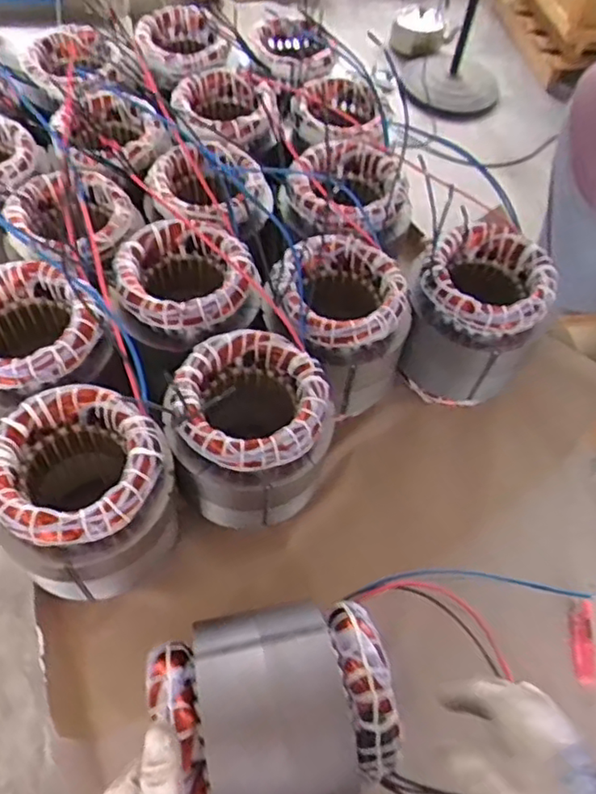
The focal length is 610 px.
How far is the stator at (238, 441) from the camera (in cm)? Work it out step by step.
Edges: (248, 329), (248, 529)
Real size ≈ 19.5 cm
Size in pixels = 529 - 329 = 200 px
Distance from the camera = focal length × real size / size in pixels = 610 × 19.5 / 200 = 59.5 cm
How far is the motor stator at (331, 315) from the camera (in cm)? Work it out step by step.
Edges: (297, 243), (381, 399)
Real size ≈ 19.5 cm
Size in pixels = √((381 - 297)² + (399 - 243)²) = 177 px
Distance from the camera = focal length × real size / size in pixels = 610 × 19.5 / 177 = 67.2 cm
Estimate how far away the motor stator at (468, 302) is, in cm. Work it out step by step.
Edges: (478, 222), (478, 404)
Real size ≈ 20.6 cm
Size in pixels = 404 - 222 = 182 px
Distance from the camera = focal length × real size / size in pixels = 610 × 20.6 / 182 = 69.0 cm
